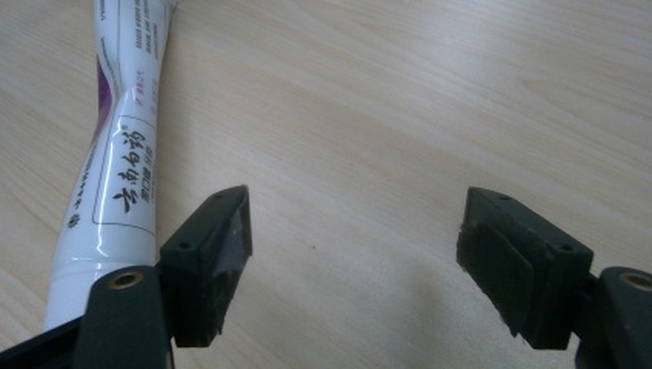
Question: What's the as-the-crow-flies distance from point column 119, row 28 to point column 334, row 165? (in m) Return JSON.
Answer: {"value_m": 0.117}

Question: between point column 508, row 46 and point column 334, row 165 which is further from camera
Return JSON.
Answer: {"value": "point column 508, row 46"}

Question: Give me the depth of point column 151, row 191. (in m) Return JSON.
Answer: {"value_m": 0.124}

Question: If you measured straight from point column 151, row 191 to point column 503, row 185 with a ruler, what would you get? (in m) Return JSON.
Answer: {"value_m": 0.144}

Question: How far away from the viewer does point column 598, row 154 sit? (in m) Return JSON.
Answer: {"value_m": 0.150}

